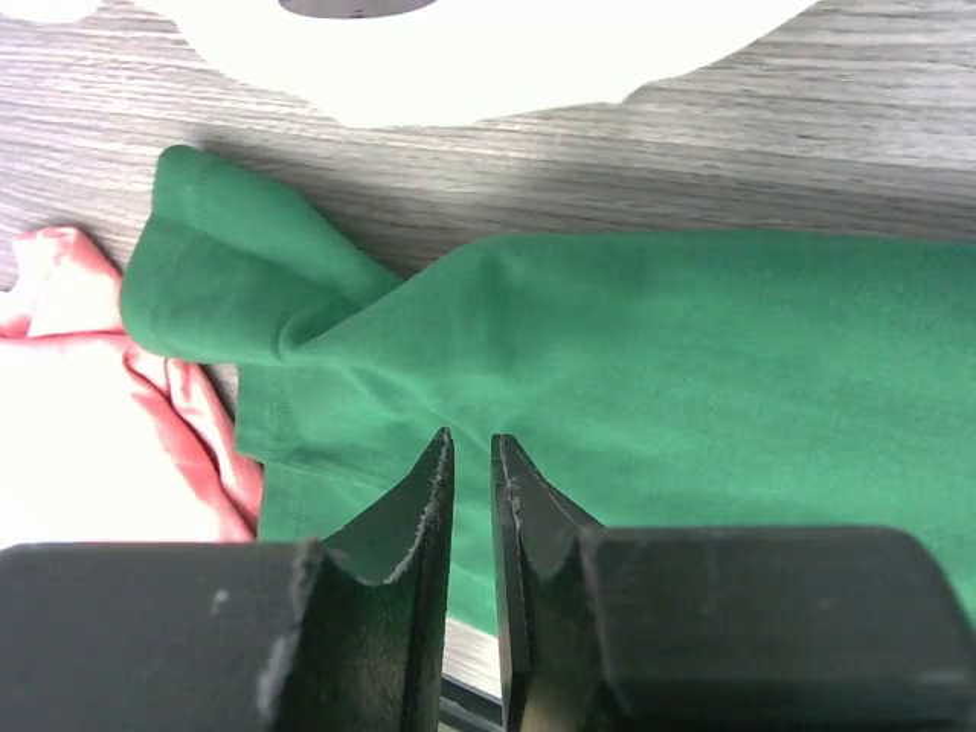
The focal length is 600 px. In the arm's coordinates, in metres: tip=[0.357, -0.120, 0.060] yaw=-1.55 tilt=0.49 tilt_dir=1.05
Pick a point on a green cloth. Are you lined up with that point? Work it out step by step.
Green cloth: pixel (706, 377)
Going straight down, the gripper lands at: (508, 393)
Gap right in the picture ≈ 0.049 m
Gap up in the picture ≈ 0.017 m
Picture right, in the arm's axes = (cos(yaw), sin(yaw)) = (cos(-1.55), sin(-1.55)) = (0.021, -1.000)
Picture up, in the arm's axes = (-sin(yaw), cos(yaw)) = (1.000, 0.021)
Move = gap right × picture right + gap up × picture up = 0.049 × (0.021, -1.000) + 0.017 × (1.000, 0.021) = (0.018, -0.049) m
Target = tip + move = (0.357, -0.120) + (0.018, -0.049) = (0.375, -0.169) m
Length of the move = √(0.018² + (-0.049)²) = 0.052 m
Lined up (within 0.02 m)? 0.052 ≥ 0.02, so no
